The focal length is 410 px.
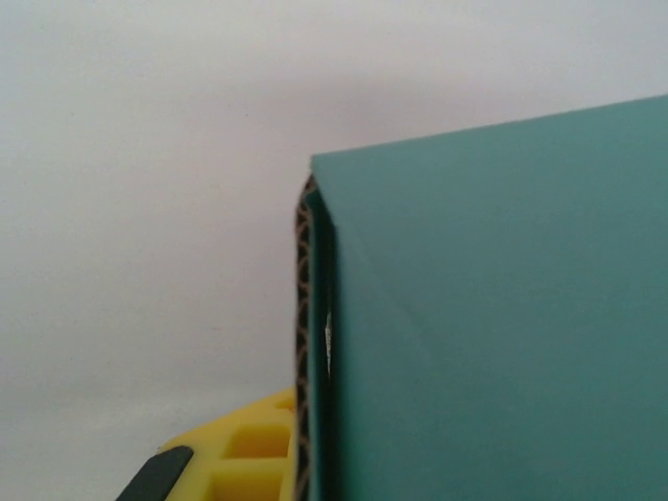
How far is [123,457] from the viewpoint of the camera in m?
0.158

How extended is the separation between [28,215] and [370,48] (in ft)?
0.706

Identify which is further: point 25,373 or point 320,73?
point 320,73

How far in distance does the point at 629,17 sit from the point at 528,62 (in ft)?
0.453

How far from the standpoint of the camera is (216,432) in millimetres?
68

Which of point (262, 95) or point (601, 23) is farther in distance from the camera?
point (601, 23)

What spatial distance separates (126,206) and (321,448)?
169 mm

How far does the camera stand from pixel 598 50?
0.322 meters

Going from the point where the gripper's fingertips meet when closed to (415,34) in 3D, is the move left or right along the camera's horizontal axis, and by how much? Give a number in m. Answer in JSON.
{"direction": "right", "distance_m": 0.057}

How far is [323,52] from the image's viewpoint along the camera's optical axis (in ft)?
0.835

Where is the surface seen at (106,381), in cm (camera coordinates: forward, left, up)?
(16.6, 9.1, -5.3)

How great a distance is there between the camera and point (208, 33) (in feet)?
0.785

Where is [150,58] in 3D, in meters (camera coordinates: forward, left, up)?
(0.224, 0.099, 0.106)

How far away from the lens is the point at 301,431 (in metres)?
0.069

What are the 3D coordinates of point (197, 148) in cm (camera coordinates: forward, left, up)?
(21.2, 6.9, 5.3)

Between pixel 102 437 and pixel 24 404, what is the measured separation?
0.032 m

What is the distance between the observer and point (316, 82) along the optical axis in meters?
0.245

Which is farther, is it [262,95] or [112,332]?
[262,95]

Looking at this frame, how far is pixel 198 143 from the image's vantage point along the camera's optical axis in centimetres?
21.3

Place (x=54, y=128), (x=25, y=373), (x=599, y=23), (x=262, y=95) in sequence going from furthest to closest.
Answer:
(x=599, y=23)
(x=262, y=95)
(x=54, y=128)
(x=25, y=373)

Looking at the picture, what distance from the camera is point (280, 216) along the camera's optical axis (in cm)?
20.9

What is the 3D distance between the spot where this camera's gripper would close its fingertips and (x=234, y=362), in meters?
0.098

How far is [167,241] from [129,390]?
0.067m

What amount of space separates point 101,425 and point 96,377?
0.019 m

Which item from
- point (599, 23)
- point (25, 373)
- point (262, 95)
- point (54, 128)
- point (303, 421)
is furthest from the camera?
point (599, 23)

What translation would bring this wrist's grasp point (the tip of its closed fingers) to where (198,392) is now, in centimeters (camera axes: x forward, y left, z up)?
(7.9, 5.8, -2.6)

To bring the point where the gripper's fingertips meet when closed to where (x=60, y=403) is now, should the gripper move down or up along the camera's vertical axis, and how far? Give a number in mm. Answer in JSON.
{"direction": "down", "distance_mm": 26}
